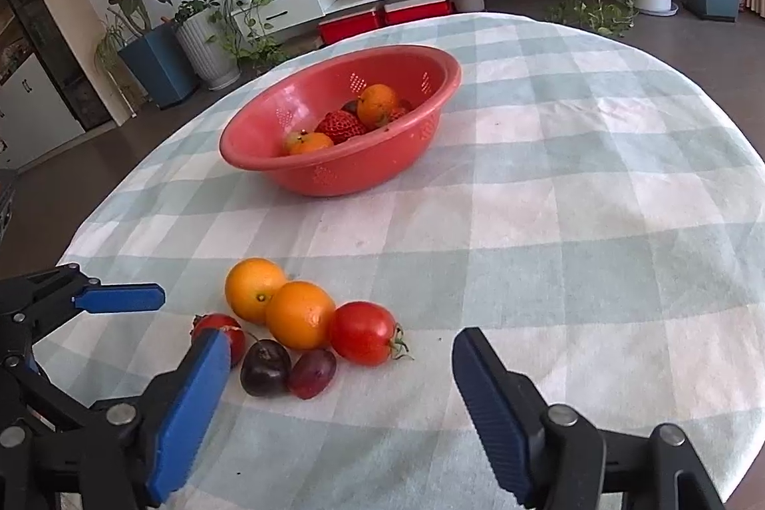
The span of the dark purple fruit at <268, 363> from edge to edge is 2.4 centimetres.
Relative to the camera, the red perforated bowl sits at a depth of 32.9 centimetres.
